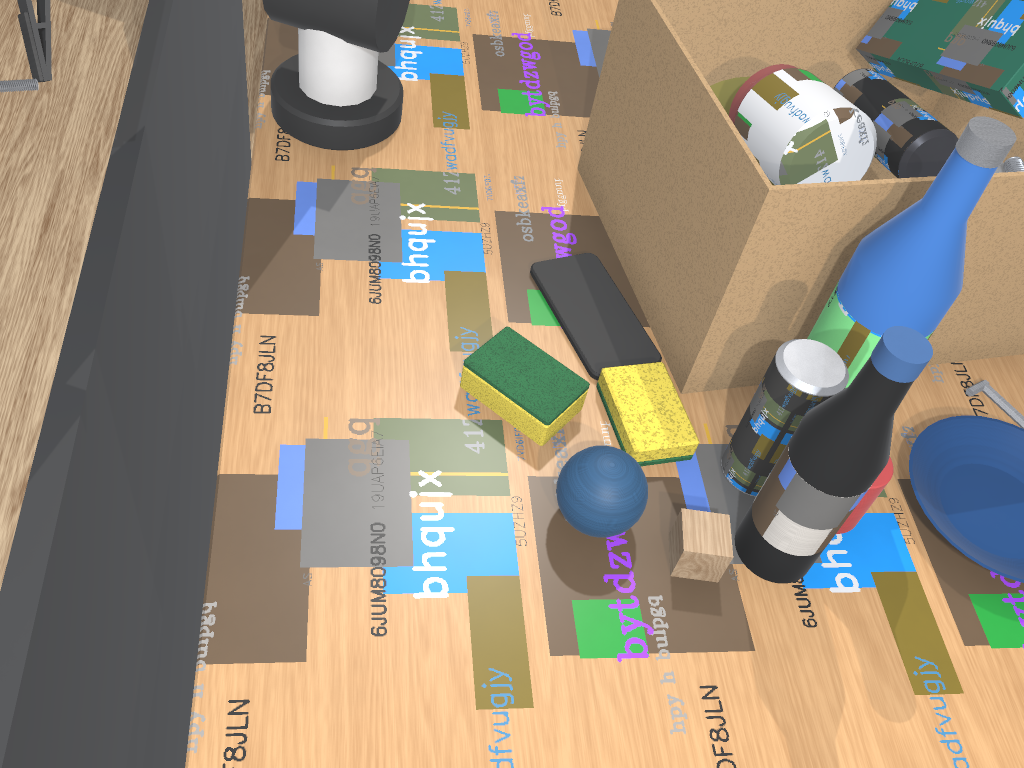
How far from the camera would you say the sponge at pixel (x=647, y=413) is? (in m)
Answer: 0.804
How far from the camera would you say the jar at pixel (x=802, y=128) is? (in m)
Answer: 0.797
How far from the camera would you say pixel (x=846, y=325) is? (in m)
Answer: 0.731
How far from the camera would you say the can at pixel (x=899, y=126) is? (in m)
Answer: 0.827
